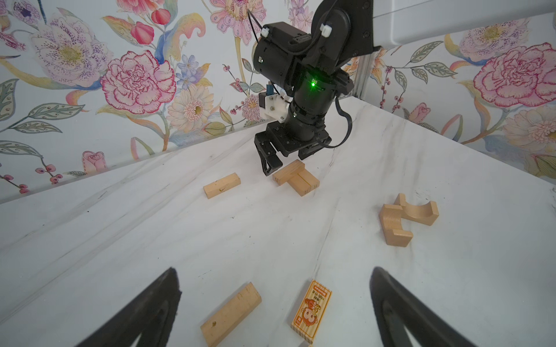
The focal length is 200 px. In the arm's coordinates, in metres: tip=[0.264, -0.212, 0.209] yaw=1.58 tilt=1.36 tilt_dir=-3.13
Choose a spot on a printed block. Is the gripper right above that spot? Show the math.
Printed block: pixel (312, 311)
Spot straight below the gripper: below the image
Error right in the image ~ 0.045 m
Error up in the image ~ 0.044 m
Image right, in the arm's axes = (cos(yaw), sin(yaw)) = (cos(1.58), sin(1.58)) = (-0.009, 1.000)
Image up, in the arm's axes = (-sin(yaw), cos(yaw)) = (-1.000, -0.009)
Move = error right * image right + error up * image up = 0.045 * (-0.009, 1.000) + 0.044 * (-1.000, -0.009) = (-0.044, 0.045) m
New position = tip + move = (0.264, -0.212) + (-0.044, 0.045) = (0.220, -0.167) m
Distance to move = sqrt((-0.044)**2 + 0.045**2) = 0.063 m
Lined up (within 0.02 m)? 0.063 >= 0.02, so no
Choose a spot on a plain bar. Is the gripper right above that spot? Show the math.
Plain bar: pixel (231, 313)
Spot straight below the gripper: below the image
Error right in the image ~ -0.056 m
Error up in the image ~ 0.044 m
Image right, in the arm's axes = (cos(yaw), sin(yaw)) = (cos(1.58), sin(1.58)) = (-0.009, 1.000)
Image up, in the arm's axes = (-sin(yaw), cos(yaw)) = (-1.000, -0.009)
Move = error right * image right + error up * image up = -0.056 * (-0.009, 1.000) + 0.044 * (-1.000, -0.009) = (-0.043, -0.056) m
New position = tip + move = (0.264, -0.212) + (-0.043, -0.056) = (0.221, -0.268) m
Distance to move = sqrt((-0.043)**2 + (-0.056)**2) = 0.071 m
Lined up (within 0.02 m)? 0.071 >= 0.02, so no
